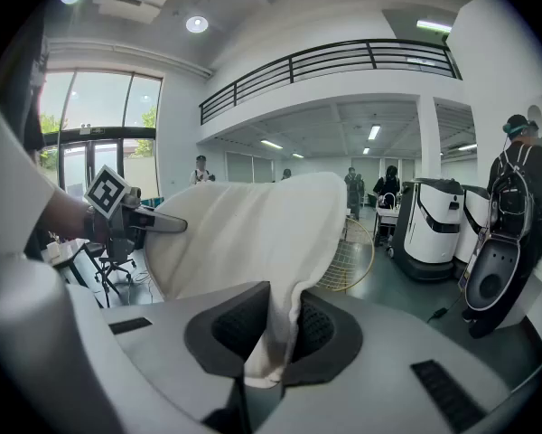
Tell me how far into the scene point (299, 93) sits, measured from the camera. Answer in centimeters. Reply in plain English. Relative to the camera, point (299, 93) sits at a depth of 181.1 cm.
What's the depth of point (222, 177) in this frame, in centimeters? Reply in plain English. The range from the camera to point (222, 177) is 486.4 cm.
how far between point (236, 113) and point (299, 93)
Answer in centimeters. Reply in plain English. Taking depth into account, point (236, 113) and point (299, 93) are 151.2 cm apart.
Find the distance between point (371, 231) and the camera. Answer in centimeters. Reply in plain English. Point (371, 231) appears at a camera distance of 289.3 cm.
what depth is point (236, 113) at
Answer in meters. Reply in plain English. The camera is separated from point (236, 113) by 2.610 m.
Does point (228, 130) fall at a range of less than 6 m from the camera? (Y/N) Y
